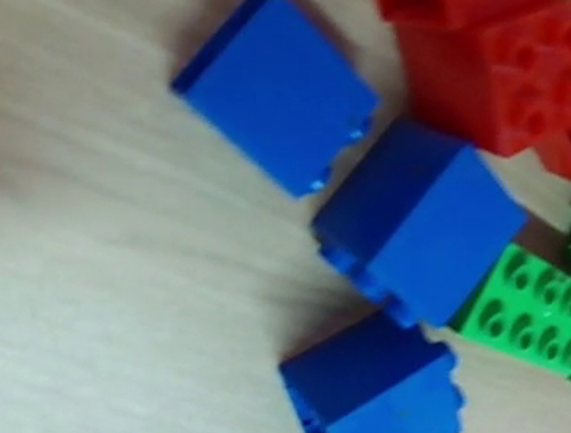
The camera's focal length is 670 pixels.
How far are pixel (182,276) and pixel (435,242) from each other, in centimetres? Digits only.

6.3

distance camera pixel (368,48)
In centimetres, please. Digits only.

17.0

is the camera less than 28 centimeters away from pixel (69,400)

Yes

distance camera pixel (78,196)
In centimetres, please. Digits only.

15.1

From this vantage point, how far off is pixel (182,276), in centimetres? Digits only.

16.8

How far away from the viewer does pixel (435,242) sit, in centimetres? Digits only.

15.8

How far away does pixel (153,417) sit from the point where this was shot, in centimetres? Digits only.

17.6

